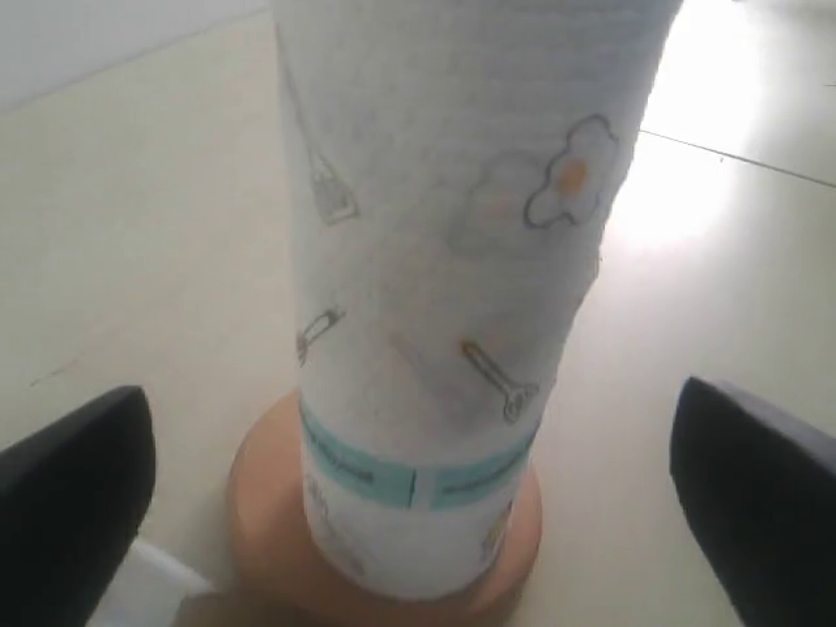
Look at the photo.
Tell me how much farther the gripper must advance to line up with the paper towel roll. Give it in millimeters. 14
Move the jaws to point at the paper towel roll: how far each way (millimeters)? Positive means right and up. (6, 57)
